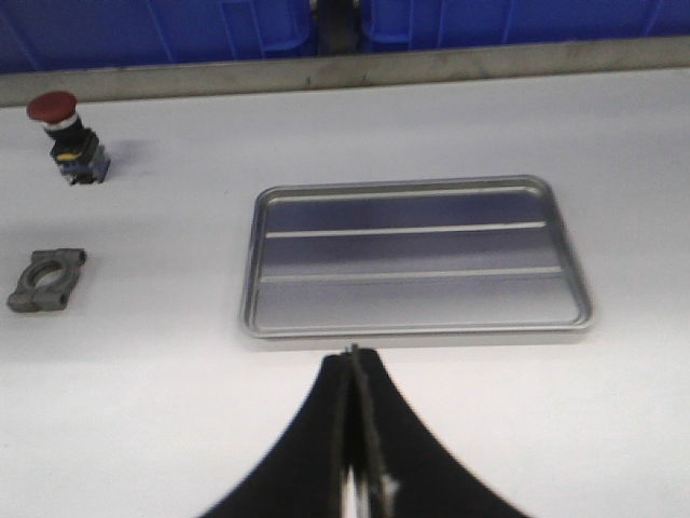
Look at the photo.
Operator: How far away does the whole tray at [415, 260] sit from the point where this was shot? Write numbers in words.
Robot: Thirty-eight centimetres.
Operator: How far away from the viewer does the red push-button at [65, 134] sit? Write numbers in words.
Robot: Forty-three centimetres.
Operator: What's the distance to the point at [584, 208] from the camera position? Write numbers in words.
Robot: Forty centimetres.
Operator: How far is the point at [449, 214] from where the picture was taken? Write numbers in words.
Robot: Forty-one centimetres.
